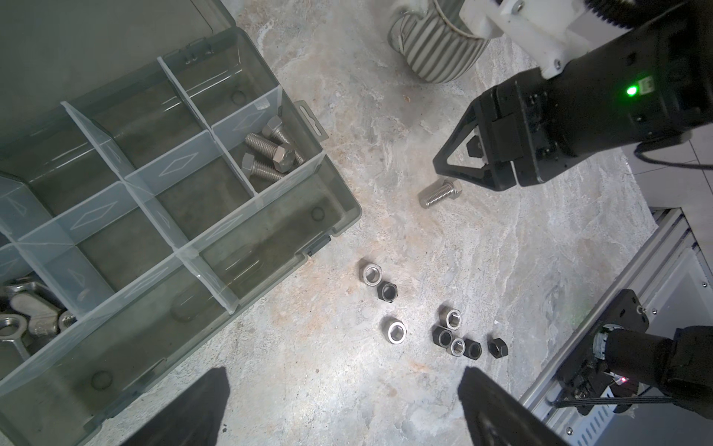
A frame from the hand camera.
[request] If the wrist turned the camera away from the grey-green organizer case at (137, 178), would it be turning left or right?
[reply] right
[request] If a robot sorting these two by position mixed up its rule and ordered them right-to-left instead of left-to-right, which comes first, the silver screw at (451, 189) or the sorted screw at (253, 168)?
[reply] the silver screw
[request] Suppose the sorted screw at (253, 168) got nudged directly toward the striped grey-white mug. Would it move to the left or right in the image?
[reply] right
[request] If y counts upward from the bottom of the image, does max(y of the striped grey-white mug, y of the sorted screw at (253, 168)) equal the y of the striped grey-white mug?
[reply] yes
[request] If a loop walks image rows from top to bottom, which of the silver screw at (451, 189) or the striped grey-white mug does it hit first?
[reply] the striped grey-white mug
